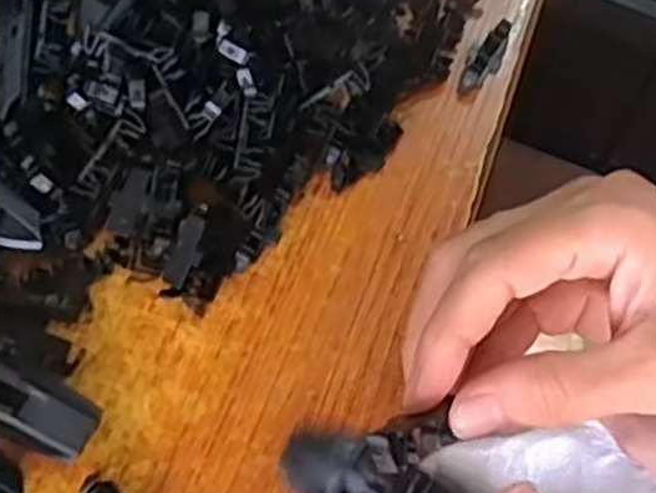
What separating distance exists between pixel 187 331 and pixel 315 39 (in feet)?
0.395

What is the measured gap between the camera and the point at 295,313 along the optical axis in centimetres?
31.4

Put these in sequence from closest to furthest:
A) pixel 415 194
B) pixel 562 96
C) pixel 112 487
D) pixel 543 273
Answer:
pixel 543 273
pixel 112 487
pixel 415 194
pixel 562 96

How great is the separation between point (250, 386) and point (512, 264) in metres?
0.123

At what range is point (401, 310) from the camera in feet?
1.029

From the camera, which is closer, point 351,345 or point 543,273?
point 543,273

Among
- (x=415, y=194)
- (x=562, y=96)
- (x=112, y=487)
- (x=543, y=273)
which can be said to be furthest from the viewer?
(x=562, y=96)

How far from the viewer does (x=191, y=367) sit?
31.0 centimetres

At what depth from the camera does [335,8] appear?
0.341 m

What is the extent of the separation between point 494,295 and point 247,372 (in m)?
0.118

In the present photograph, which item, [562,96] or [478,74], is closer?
[478,74]

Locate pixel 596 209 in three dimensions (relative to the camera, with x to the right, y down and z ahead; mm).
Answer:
(69, -9, 216)

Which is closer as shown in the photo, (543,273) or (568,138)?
(543,273)

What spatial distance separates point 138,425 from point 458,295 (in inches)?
5.37

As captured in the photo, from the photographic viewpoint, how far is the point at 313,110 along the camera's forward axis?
329 mm

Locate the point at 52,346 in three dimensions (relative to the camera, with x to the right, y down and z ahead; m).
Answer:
(-0.091, 0.033, 0.306)

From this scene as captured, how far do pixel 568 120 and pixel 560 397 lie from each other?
2.406ft

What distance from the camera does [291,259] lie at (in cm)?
32.2

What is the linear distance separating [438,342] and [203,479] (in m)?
0.116

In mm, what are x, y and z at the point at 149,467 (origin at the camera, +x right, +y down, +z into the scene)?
(-57, 72, 299)

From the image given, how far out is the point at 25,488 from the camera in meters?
0.300

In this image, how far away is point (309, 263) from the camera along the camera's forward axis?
321 mm

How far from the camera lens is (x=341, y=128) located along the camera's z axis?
328 mm
